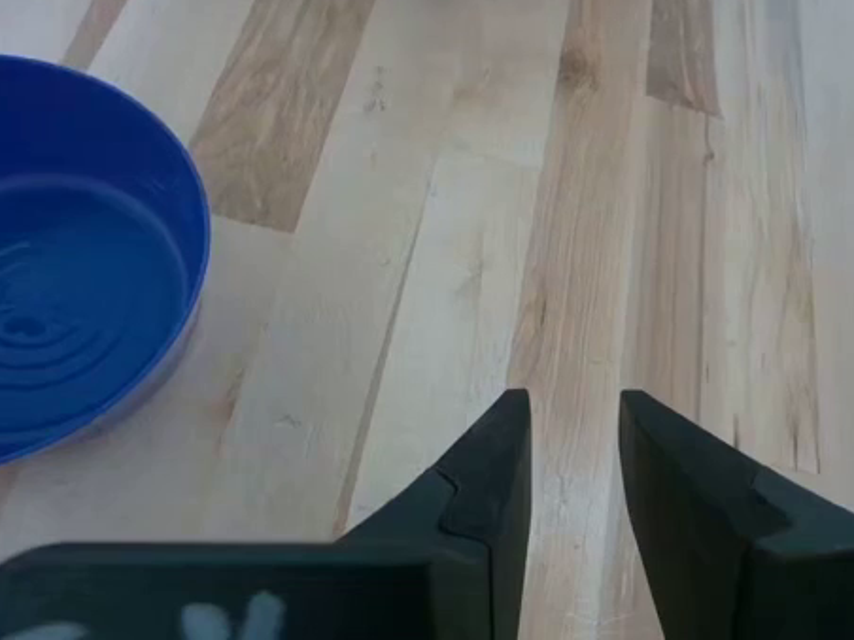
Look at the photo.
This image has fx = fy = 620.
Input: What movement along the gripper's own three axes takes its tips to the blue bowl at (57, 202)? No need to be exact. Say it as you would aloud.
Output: sixteen centimetres left, two centimetres up, ten centimetres forward
